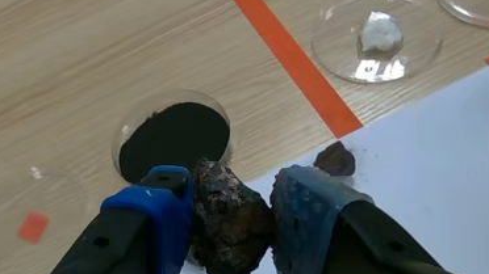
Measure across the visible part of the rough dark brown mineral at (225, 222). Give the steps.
True span: about 2.2 cm
Opposite edges: (195, 221), (274, 225)
Span in the image = sqrt((274 - 195)^2 + (225 - 221)^2) = 79 px
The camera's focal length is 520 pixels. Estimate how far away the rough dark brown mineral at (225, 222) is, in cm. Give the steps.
Distance = focal length * true span / span in the image = 520 * 2.2 / 79 = 14.5 cm
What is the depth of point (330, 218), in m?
0.114
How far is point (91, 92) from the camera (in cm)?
42.8
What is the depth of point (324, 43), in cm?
39.3
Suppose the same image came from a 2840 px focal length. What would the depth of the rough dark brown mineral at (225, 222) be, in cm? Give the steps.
Distance = focal length * true span / span in the image = 2840 * 2.2 / 79 = 79.1 cm
